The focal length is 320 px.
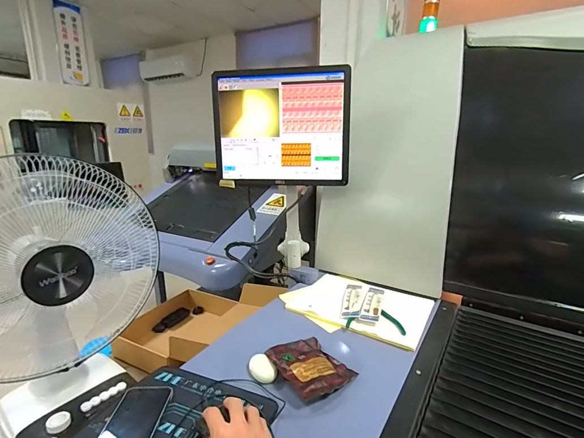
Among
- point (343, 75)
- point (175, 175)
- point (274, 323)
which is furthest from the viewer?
point (175, 175)

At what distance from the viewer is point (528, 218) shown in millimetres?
1442

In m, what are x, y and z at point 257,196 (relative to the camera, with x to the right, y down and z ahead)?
(-0.212, -0.142, 2.009)

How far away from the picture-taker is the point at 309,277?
3.170ft

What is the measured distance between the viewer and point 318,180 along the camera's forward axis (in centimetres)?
90.6

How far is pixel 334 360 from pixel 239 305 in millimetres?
671

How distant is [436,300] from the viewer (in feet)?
2.859

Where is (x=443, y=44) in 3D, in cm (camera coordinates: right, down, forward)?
(45.5, -52.5, 97.5)

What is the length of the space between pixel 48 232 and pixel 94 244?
0.557ft

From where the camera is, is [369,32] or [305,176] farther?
[369,32]

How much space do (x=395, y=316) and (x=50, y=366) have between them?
32.33 inches

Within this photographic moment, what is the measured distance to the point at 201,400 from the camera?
1.726 ft

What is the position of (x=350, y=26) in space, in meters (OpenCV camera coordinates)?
(0.316, -1.049, 1.765)

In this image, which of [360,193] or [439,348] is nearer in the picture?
[439,348]

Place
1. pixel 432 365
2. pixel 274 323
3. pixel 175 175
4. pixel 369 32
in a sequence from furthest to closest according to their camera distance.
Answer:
pixel 175 175 > pixel 369 32 > pixel 274 323 > pixel 432 365

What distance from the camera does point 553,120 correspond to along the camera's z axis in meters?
1.290

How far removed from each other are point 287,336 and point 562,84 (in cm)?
138.1

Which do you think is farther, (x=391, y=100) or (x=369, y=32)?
(x=369, y=32)

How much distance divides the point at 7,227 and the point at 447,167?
108.9 centimetres

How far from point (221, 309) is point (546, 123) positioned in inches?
60.71

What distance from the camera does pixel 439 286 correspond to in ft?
2.837

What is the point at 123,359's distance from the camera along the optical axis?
108.7cm

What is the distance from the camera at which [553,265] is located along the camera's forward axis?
1.437m
